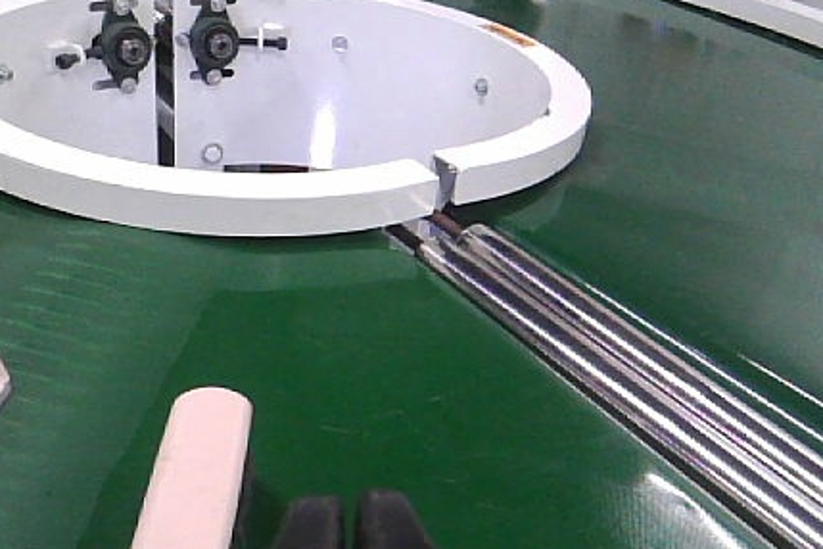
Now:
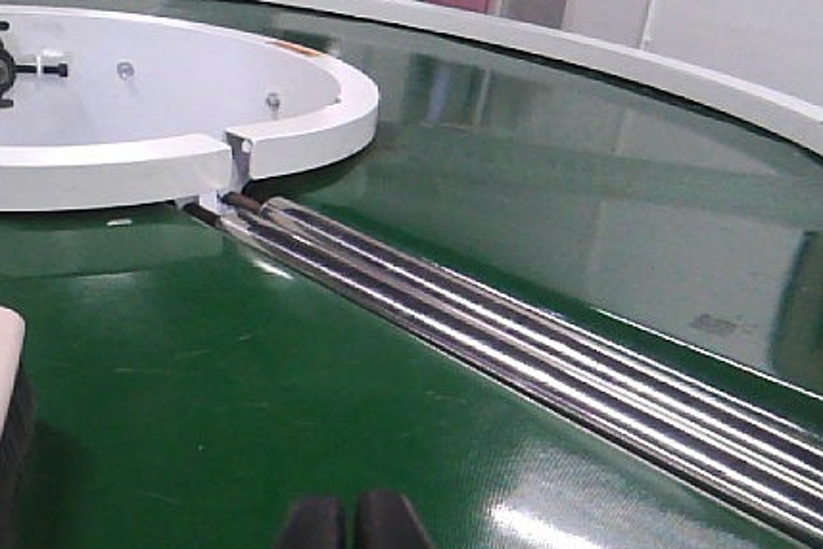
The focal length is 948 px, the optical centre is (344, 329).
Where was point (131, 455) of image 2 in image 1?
hidden
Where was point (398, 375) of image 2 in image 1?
[579, 456]
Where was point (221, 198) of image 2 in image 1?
[424, 218]
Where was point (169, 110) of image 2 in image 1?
[378, 85]
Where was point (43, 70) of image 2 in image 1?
[263, 43]
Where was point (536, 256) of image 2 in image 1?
[736, 312]
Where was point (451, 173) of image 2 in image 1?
[657, 196]
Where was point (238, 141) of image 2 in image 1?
[445, 166]
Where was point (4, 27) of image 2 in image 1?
[231, 1]
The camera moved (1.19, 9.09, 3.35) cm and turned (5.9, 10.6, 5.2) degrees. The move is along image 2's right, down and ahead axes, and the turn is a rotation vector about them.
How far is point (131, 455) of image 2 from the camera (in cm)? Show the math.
Match in image 1: hidden, so can't triangulate
Depth by eye ≈ 40.3 cm
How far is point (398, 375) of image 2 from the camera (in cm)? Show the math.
Match in image 1: (579, 456)
Lens distortion: small
Without the rotation = (579, 456) rotated by (-5.9, -10.6, -5.2) degrees = (416, 538)
Parallax in y = 538 - 375 = 163 px
Pixels from centre = 538 - 329 = 209 px
Depth = (focal length × move down - pixels from centre × move ahead) / parallax = (948 × 9.09 - 209 × 3.35) / 163 = (8617.32 - 700.15) / 163 = 7917.17 / 163 = 48.6 cm
